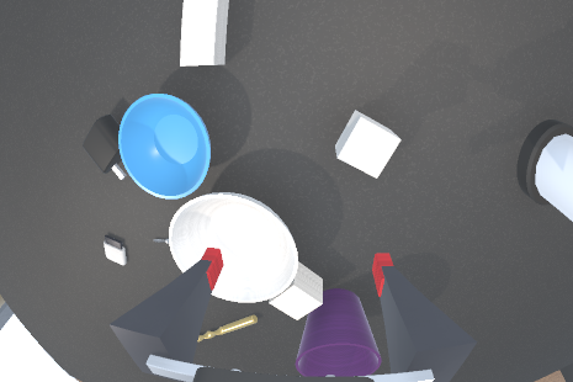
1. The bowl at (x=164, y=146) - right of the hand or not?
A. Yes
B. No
B. No
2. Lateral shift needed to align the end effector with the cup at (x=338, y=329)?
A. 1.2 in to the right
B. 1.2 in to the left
A. 1.2 in to the right
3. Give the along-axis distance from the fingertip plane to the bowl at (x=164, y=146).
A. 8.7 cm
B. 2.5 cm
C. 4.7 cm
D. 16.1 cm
A. 8.7 cm
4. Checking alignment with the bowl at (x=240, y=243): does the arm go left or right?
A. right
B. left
B. left
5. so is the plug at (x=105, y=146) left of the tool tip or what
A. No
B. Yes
B. Yes
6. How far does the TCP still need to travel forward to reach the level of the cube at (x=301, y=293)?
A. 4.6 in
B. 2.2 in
B. 2.2 in
